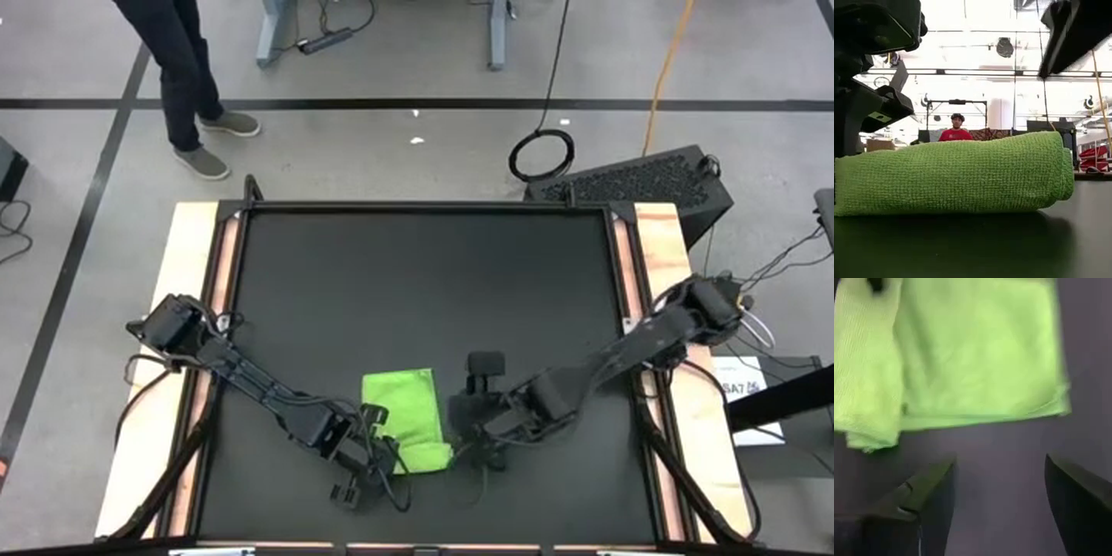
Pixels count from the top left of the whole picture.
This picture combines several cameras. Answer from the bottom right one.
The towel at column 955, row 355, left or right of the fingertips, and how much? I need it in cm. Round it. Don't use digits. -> three centimetres left
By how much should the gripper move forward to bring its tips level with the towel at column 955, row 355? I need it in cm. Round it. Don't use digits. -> thirteen centimetres
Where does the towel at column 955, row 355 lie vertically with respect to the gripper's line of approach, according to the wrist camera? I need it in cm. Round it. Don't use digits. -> three centimetres up
